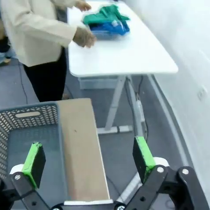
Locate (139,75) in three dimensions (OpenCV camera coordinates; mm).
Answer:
(463, -390, 2062)

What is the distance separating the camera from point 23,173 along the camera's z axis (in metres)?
0.090

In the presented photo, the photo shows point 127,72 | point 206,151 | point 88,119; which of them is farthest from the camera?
point 206,151

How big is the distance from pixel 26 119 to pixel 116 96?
68.6 cm

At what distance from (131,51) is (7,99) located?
152.8cm

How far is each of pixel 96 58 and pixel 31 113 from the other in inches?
17.96

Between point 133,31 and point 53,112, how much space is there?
2.729ft

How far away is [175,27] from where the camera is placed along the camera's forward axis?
4.610 ft

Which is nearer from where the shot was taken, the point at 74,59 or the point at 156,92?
the point at 74,59

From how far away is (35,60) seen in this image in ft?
2.518

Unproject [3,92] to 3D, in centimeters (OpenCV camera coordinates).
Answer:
(-123.8, -15.6, 168.3)

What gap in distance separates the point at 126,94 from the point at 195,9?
1.201 m

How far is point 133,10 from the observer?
2.300 meters

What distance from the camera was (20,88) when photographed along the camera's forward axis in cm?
174.5

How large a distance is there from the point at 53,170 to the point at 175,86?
1502 millimetres

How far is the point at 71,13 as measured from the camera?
3.833ft

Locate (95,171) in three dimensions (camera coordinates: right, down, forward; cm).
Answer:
(-2.7, 20.7, 46.6)

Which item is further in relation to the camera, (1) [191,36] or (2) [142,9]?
(2) [142,9]

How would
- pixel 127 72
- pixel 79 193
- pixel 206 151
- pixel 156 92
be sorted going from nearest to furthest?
1. pixel 79 193
2. pixel 127 72
3. pixel 206 151
4. pixel 156 92

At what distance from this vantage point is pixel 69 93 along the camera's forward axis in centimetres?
177.6

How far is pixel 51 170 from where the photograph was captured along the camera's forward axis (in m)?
0.452

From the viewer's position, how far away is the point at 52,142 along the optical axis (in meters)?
0.505

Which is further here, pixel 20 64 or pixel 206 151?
pixel 20 64
